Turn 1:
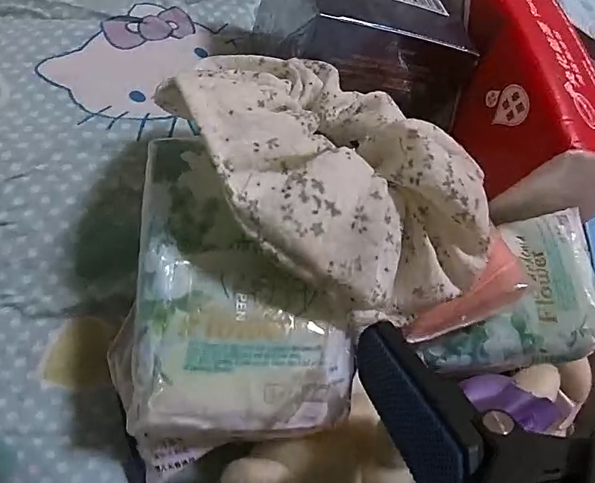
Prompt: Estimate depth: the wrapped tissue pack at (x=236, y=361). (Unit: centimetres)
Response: around 10 centimeters

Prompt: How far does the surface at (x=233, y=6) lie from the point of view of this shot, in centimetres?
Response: around 22 centimeters

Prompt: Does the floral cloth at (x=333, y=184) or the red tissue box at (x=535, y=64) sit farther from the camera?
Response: the red tissue box

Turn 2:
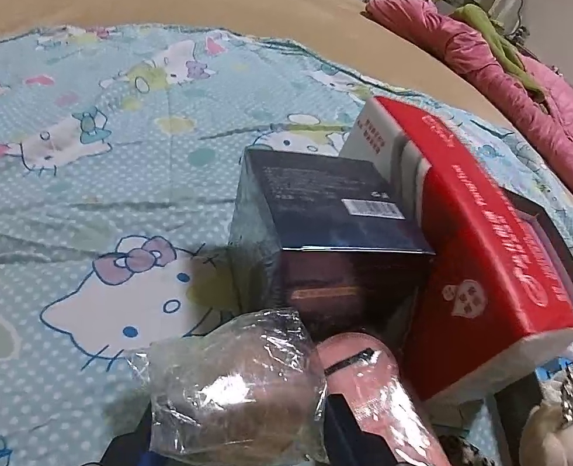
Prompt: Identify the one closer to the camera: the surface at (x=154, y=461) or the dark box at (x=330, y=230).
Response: the surface at (x=154, y=461)

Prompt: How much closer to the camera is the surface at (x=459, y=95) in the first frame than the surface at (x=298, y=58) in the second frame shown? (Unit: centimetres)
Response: 27 centimeters

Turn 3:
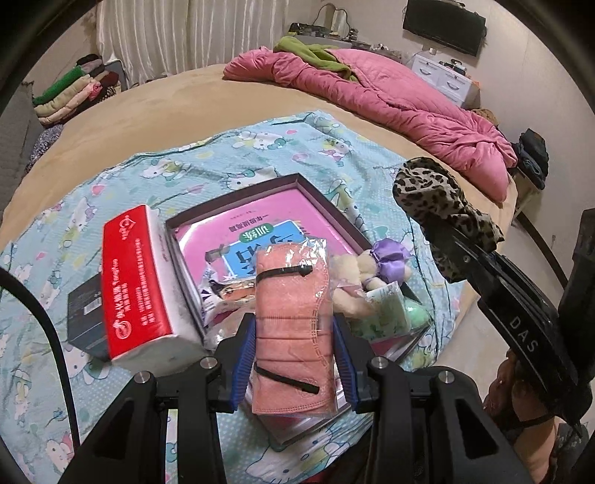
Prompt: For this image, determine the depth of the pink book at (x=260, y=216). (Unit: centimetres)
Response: around 33 centimeters

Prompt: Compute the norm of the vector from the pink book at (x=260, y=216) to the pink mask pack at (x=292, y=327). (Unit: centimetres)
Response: around 25 centimeters

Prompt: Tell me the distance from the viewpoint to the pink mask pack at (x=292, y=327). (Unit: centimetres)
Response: around 11 centimeters

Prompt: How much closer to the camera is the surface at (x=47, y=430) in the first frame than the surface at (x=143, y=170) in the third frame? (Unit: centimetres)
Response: 27 centimeters

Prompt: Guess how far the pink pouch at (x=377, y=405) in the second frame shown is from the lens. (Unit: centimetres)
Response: around 14 centimeters

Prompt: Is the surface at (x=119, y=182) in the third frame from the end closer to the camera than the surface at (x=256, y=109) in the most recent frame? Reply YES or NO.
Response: YES

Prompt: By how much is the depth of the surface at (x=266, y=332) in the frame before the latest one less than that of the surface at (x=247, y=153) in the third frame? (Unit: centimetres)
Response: 32 centimeters

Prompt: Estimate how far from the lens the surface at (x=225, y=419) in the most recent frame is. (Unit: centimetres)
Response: around 19 centimeters

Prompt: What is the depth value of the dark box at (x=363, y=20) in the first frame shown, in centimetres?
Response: around 15 centimeters

